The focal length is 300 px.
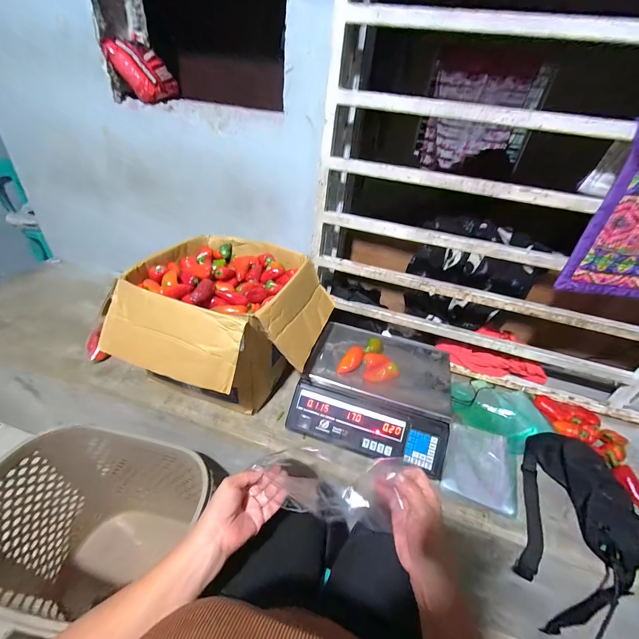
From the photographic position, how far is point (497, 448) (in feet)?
2.203

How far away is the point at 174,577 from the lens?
33.0 cm

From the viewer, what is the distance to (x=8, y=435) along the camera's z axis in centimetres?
103.8

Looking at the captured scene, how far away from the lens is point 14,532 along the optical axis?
641 mm

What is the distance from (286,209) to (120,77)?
20.46 inches

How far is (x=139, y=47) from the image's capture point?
73.3cm

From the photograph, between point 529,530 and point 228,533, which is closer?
point 228,533

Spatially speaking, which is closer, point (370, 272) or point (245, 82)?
point (370, 272)

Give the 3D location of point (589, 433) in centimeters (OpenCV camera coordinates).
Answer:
(63.7, 26.9, 71.5)

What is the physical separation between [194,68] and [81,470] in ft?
3.900

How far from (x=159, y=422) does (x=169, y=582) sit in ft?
1.405

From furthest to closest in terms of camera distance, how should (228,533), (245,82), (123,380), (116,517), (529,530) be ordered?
(245,82), (116,517), (123,380), (529,530), (228,533)

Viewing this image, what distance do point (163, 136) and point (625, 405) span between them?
1.418m

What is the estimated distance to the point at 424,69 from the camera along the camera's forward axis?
2.417 ft

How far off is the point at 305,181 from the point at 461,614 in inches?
32.15

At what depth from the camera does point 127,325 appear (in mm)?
588

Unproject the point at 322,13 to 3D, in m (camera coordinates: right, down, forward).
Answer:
(0.005, -0.566, 0.560)

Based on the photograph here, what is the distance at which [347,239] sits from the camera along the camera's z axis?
0.988 meters

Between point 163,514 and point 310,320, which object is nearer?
point 310,320

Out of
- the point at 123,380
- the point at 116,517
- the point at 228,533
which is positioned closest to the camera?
the point at 228,533

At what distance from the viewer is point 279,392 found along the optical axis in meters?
0.763

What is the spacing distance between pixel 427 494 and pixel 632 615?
699mm

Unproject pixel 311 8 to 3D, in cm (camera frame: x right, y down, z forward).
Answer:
(-1.5, -57.7, 56.1)
